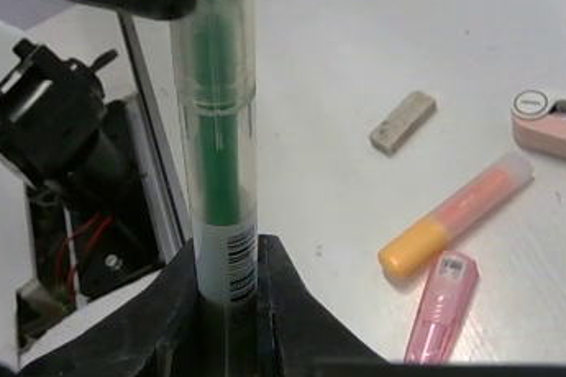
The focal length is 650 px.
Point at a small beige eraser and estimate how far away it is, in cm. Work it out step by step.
Location: (415, 107)
Edge pixels: (377, 149), (428, 95)
Size in the image = √((428 − 377)² + (149 − 95)²) = 74 px
Physical size ≈ 5.8 cm
Depth = focal length × physical size / size in the image = 650 × 5.8 / 74 = 50.9 cm
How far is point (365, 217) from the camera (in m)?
0.453
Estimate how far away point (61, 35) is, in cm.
73.1
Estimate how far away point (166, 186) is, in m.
0.541
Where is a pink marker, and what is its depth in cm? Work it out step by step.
Location: (455, 274)
Edge pixels: (420, 303), (464, 318)
Size in the image = √((464 − 420)² + (318 − 303)²) = 46 px
Physical size ≈ 2.6 cm
Depth = focal length × physical size / size in the image = 650 × 2.6 / 46 = 36.7 cm
